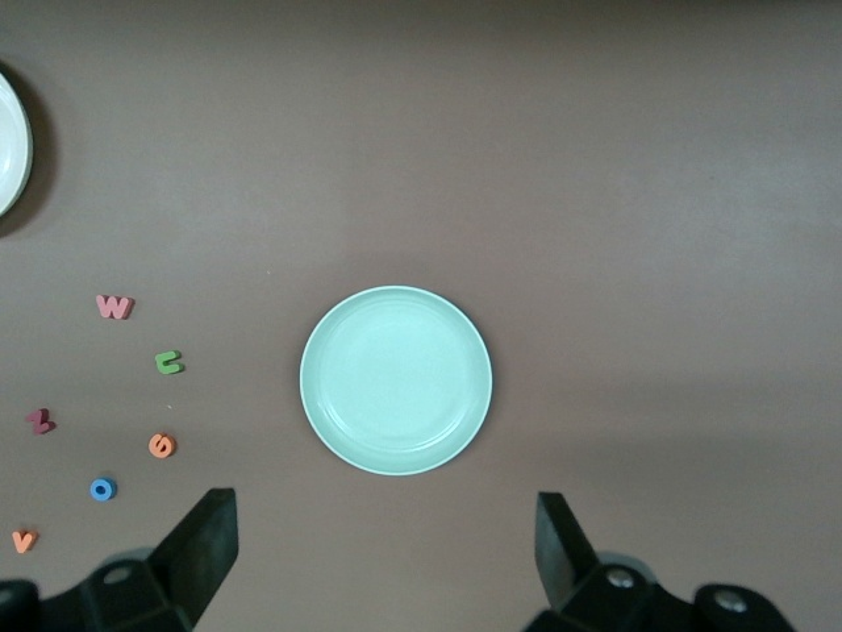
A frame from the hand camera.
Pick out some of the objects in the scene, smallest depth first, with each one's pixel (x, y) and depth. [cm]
1. turquoise plate: [395, 379], 54.4 cm
2. pink letter w: [109, 307], 55.0 cm
3. blue letter o: [104, 489], 57.3 cm

